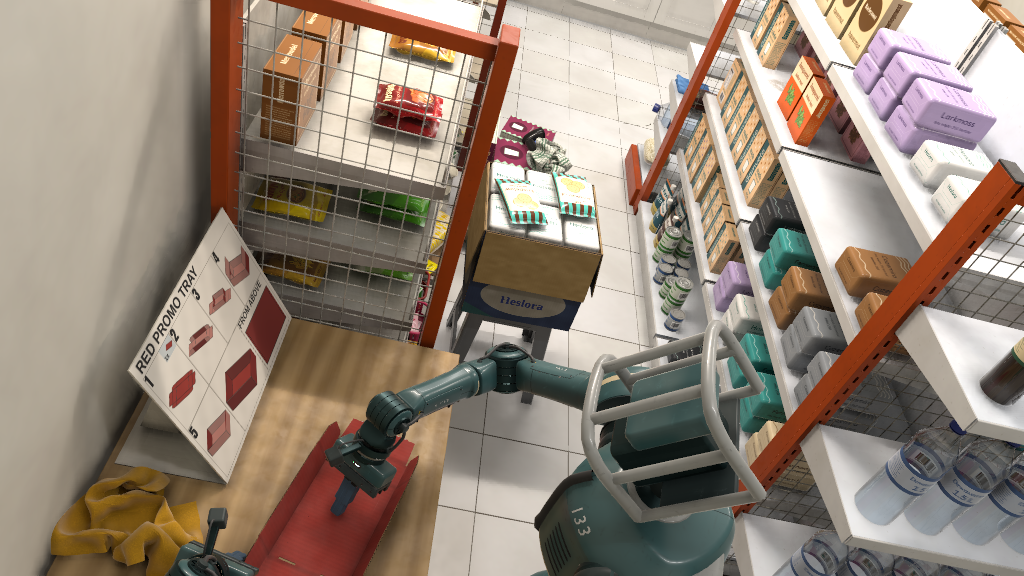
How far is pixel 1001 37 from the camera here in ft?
6.955

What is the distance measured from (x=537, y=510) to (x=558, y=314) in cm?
63.2

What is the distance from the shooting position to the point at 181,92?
1.308 m

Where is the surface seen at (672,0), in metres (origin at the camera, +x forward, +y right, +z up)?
(5.199, 1.080, 1.935)

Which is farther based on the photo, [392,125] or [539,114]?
[539,114]

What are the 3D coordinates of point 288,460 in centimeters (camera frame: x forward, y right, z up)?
(142.5, -41.2, -31.8)

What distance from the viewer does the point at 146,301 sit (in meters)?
1.377

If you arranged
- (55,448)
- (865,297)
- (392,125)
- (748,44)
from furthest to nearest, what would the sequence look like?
1. (748,44)
2. (865,297)
3. (392,125)
4. (55,448)

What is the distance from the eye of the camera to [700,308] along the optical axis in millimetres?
3242

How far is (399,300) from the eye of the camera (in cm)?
182.6

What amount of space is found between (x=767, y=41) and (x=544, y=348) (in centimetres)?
146.0

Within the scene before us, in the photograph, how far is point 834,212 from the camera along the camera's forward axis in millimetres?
2240

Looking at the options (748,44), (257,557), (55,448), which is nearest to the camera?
(55,448)

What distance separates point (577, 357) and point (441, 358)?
1.354m

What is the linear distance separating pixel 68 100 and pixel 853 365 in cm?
155.6

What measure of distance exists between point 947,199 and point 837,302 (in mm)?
358

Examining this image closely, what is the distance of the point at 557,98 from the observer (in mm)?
4478

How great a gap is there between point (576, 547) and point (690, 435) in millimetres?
265

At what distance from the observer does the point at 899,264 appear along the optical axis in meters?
1.974

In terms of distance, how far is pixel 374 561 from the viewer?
1328 mm

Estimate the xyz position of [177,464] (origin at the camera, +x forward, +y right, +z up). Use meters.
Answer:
(1.360, -0.589, -0.311)

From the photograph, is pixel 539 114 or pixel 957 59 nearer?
pixel 957 59

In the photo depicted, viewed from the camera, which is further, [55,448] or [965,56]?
[965,56]
